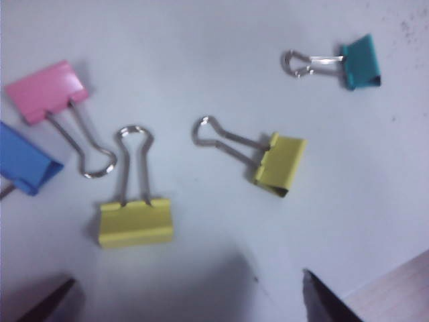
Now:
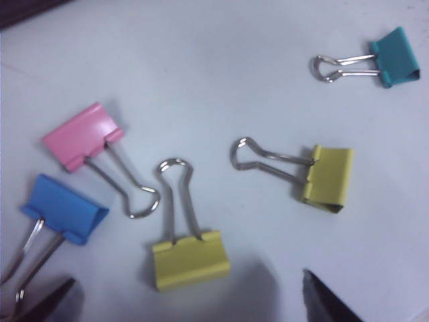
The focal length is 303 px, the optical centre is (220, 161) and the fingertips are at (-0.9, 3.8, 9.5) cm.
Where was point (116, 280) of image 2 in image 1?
[61, 233]
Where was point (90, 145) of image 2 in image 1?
[53, 101]
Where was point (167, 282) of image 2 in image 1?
[109, 238]
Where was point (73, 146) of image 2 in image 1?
[35, 99]
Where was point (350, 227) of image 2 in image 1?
[294, 211]
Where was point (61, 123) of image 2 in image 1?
[26, 75]
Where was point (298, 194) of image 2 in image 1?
[250, 176]
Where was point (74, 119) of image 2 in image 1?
[39, 73]
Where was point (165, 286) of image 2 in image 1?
[107, 241]
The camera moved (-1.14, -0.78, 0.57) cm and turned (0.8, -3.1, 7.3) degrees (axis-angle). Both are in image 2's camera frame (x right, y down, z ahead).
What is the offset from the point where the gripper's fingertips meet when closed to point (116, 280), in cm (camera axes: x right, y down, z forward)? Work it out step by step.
Match in image 1: (61, 233)
Lens distortion: small
Corrected for the turn = (61, 233) rotated by (-0.8, 3.1, -7.3) degrees = (91, 254)
Shift in y = 254 - 280 = -26 px
Pixels from centre = 254 - 161 = 93 px
Depth = (focal length * move down - pixels from centre * move ahead) / shift = (303 * (-0.78) - 93 * 0.57) / (-26) = (-236.34 - 53.01) / (-26) = -289.35 / (-26) = 11.1 cm
Right of the camera = (x - centre x) * depth / focal length = (116 - 220) * 11.1 / 303 = -3.8 cm
Down from the camera = (y - centre y) * depth / focal length = (280 - 161) * 11.1 / 303 = 4.4 cm
Offset = (right, down, depth) - fingertips = (-3.8, 4.4, 11.1) - (-0.9, 3.8, 9.5) = (-2.9, 0.6, 1.6) cm
Would closing now pinch that exact spot? maybe
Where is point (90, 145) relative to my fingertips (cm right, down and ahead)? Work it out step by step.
Match in image 1: (53, 101)
Lens distortion: small
Corrected for the turn = (53, 101) rotated by (-0.8, 3.1, -7.3) degrees = (68, 127)
Shift in x = 68 - 90 = -22 px
Pixels from centre = 68 - 220 = -152 px
Depth = (focal length * move right - pixels from centre * move ahead) / shift = (303 * (-1.14) - (-152) * 0.57) / (-22) = (-345.42 - (-86.64)) / (-22) = -258.78 / (-22) = 11.8 cm
Right of the camera = (x - centre x) * depth / focal length = (90 - 220) * 11.8 / 303 = -5.1 cm
Down from the camera = (y - centre y) * depth / focal length = (145 - 161) * 11.8 / 303 = -0.6 cm
Offset = (right, down, depth) - fingertips = (-5.1, -0.6, 11.8) - (-0.9, 3.8, 9.5) = (-4.2, -4.4, 2.3) cm
Would closing now pinch that exact spot? no
